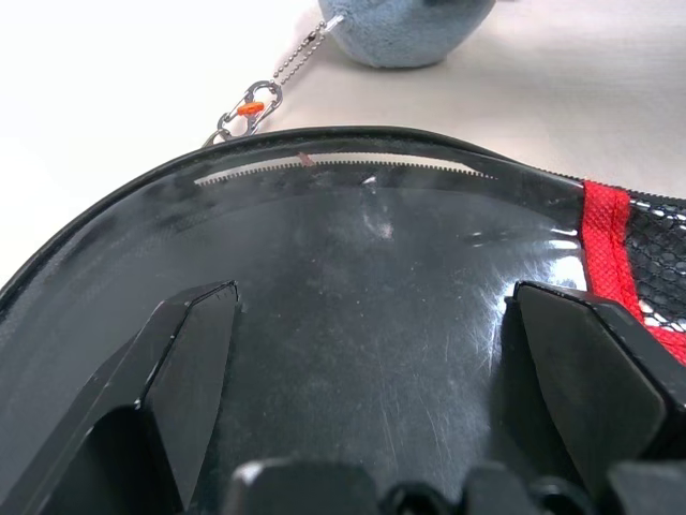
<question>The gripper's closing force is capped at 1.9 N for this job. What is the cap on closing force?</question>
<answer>1.9 N</answer>
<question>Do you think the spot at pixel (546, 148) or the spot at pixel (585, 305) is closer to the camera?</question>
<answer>the spot at pixel (585, 305)</answer>
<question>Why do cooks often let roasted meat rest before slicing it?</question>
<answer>Resting helps the meat keep more of its juices when it is cut.</answer>
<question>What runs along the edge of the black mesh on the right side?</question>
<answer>a red fabric strip</answer>
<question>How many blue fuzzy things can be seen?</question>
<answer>one</answer>
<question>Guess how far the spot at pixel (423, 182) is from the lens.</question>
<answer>129 millimeters</answer>
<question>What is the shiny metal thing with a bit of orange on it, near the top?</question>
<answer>a metal clasp</answer>
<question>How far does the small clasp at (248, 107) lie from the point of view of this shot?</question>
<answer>167 millimeters</answer>
